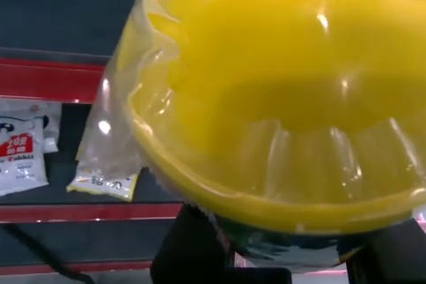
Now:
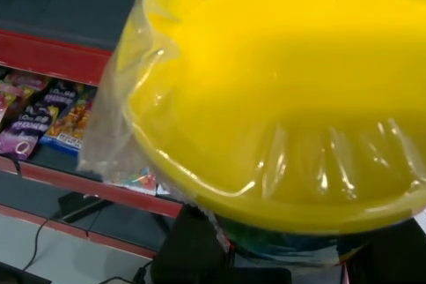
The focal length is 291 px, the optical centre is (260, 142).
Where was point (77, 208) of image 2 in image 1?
out of view
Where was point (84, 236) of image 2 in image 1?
out of view
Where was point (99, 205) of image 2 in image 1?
out of view
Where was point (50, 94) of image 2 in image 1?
out of view
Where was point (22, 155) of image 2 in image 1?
out of view
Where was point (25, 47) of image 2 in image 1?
out of view
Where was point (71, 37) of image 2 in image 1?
out of view
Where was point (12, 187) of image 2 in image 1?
out of view
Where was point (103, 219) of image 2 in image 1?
out of view
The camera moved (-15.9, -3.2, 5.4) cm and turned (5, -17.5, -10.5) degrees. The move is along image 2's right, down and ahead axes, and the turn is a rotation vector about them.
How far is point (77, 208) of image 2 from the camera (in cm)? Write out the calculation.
Same point in image 1: out of view, so can't triangulate
Estimated depth: about 100.1 cm
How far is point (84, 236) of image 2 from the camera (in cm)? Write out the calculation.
Same point in image 1: out of view, so can't triangulate
Estimated depth: about 100.1 cm
